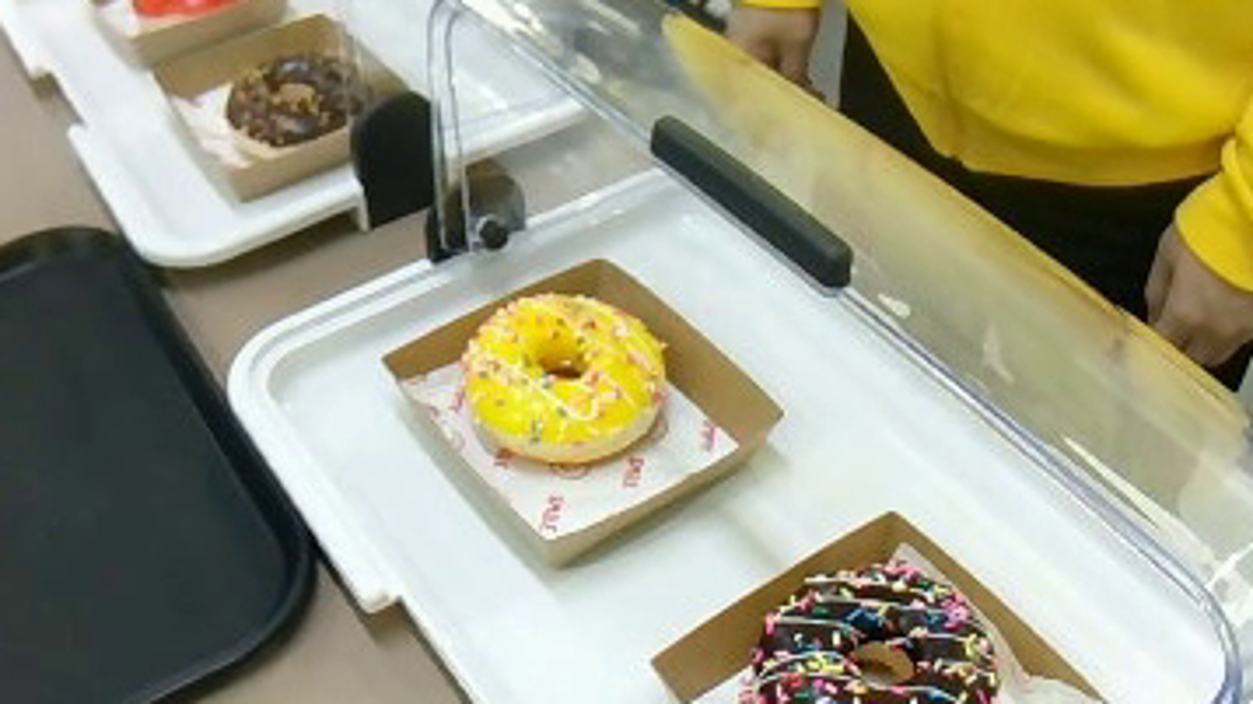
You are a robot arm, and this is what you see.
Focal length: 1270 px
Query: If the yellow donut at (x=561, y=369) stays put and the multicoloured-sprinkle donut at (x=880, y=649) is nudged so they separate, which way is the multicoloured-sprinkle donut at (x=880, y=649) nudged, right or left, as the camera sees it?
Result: Right.
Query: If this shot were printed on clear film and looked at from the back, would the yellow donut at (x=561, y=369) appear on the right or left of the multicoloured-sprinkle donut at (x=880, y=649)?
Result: Right.
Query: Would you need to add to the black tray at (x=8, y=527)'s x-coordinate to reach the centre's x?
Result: Yes.
